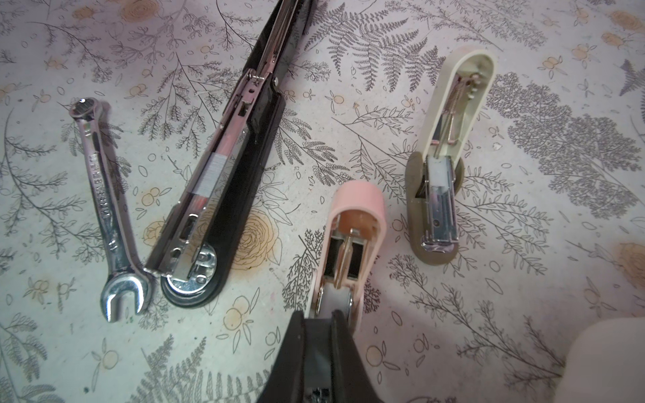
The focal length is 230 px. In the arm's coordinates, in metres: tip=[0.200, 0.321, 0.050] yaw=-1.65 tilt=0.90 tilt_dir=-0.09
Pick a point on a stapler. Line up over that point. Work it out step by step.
Stapler: pixel (467, 76)
Going straight down, the gripper lands at: (316, 324)
Error right in the image ≈ 0.077 m
Error up in the image ≈ 0.105 m
Image right, in the arm's axes = (cos(yaw), sin(yaw)) = (cos(-1.65), sin(-1.65)) = (-0.079, -0.997)
Image up, in the arm's axes = (-sin(yaw), cos(yaw)) = (0.997, -0.079)
Move = error right × image right + error up × image up = 0.077 × (-0.079, -0.997) + 0.105 × (0.997, -0.079) = (0.099, -0.085) m
New position = tip + move = (0.200, 0.321) + (0.099, -0.085) = (0.299, 0.236) m
Distance to move = √(0.099² + (-0.085)²) = 0.130 m
Already lined up (within 0.02 m)? 0.130 ≥ 0.02, so no
